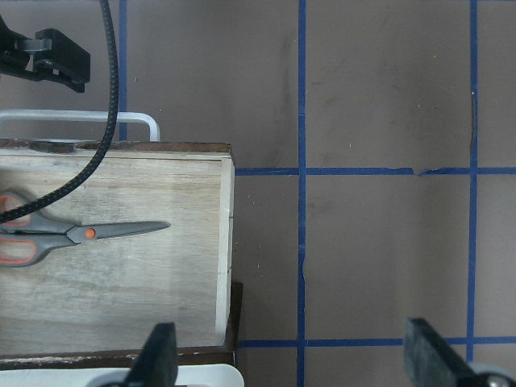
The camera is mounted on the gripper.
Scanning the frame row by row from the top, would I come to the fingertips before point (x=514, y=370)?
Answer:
Yes
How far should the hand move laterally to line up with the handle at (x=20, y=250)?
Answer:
Left by 0.263 meters
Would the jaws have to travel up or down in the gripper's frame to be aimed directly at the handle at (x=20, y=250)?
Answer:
Down
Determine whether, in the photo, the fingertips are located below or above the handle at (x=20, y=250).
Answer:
Below
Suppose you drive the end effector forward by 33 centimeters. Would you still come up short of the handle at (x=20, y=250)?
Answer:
No
